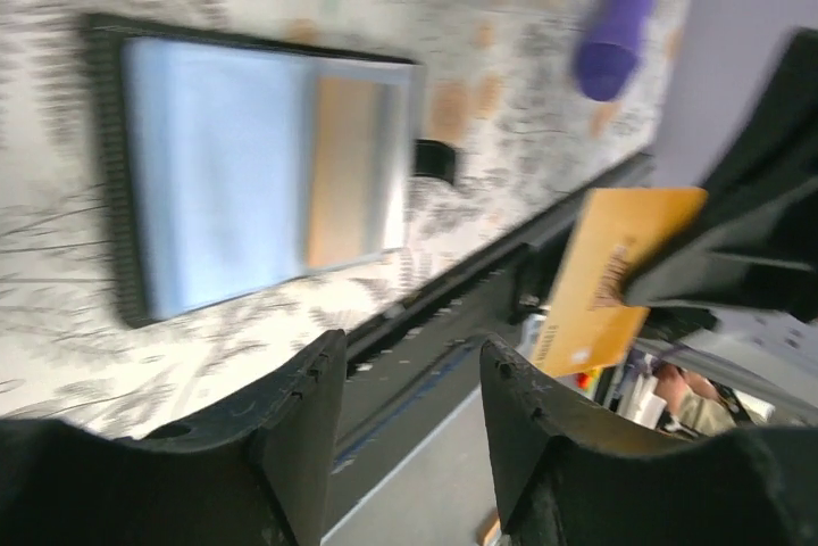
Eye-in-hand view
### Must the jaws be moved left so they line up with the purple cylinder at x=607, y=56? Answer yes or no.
No

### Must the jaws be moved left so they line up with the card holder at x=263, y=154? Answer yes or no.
Yes

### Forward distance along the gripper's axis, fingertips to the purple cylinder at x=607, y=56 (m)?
0.295 metres from the fingertips.

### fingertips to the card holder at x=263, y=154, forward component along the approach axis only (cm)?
Around 7.9 centimetres forward.

